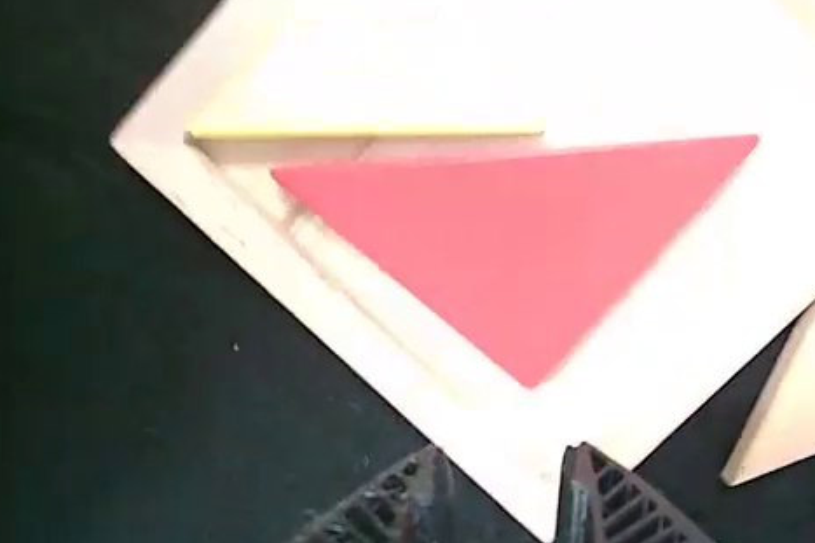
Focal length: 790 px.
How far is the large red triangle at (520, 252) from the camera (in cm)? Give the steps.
Physical size ~ 4.8 cm
Edges: (514, 158), (529, 388)
Size in the image = sqrt((529 - 514)**2 + (388 - 158)**2) = 230 px
Depth = focal length * physical size / size in the image = 790 * 4.8 / 230 = 16.5 cm
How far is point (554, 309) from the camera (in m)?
0.168
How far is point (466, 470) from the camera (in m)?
0.177
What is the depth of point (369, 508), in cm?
11.1
